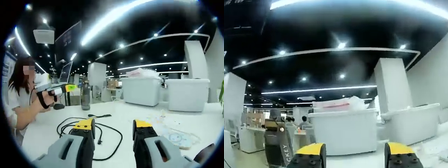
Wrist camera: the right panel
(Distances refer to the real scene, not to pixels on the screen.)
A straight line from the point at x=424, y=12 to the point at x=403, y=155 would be 2.86 meters long.
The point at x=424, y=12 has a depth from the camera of 1.58 meters.
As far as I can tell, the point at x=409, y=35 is 2.36 meters from the camera.
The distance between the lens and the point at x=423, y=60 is 2.93 meters.
